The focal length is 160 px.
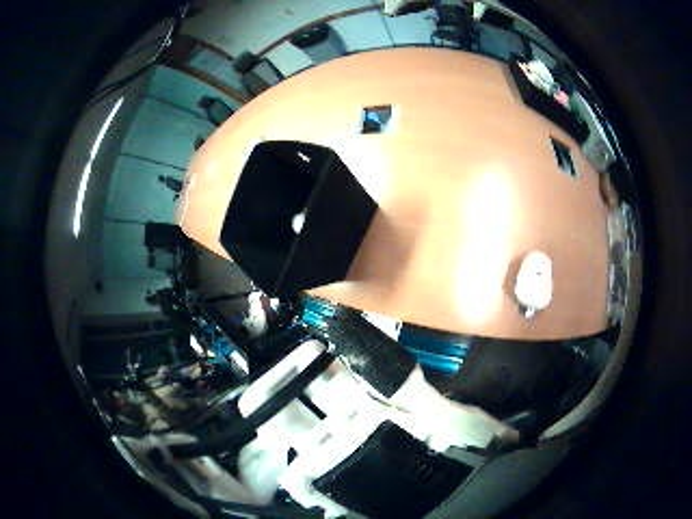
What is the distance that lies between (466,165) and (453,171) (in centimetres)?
5.1

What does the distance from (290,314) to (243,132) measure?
1565 mm

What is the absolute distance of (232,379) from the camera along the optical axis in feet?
2.467

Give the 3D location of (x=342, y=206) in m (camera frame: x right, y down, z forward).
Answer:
(0.001, -0.100, 0.326)

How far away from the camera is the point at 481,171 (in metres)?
0.350

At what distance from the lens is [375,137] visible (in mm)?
501

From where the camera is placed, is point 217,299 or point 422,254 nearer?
point 422,254

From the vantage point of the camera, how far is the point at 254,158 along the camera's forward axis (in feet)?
1.184

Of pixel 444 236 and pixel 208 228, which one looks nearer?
pixel 444 236

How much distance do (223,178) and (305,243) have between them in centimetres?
127.6

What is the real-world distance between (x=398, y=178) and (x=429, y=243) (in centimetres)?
22.1

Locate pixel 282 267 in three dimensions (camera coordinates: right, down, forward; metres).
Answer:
(-0.165, 0.033, 0.433)

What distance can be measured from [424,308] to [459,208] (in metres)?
0.298

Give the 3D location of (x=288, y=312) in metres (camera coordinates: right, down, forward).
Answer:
(-0.453, 0.488, 1.303)

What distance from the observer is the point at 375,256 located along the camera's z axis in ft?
1.602

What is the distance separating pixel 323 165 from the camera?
13.75 inches

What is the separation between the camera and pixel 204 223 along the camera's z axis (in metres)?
1.138

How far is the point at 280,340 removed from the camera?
84.2 cm

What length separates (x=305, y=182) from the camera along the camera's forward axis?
0.523m

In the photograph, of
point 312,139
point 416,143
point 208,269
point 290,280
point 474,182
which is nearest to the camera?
point 290,280

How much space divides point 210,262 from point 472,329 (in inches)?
153.00

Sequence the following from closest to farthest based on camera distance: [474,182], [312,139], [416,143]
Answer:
[474,182]
[416,143]
[312,139]
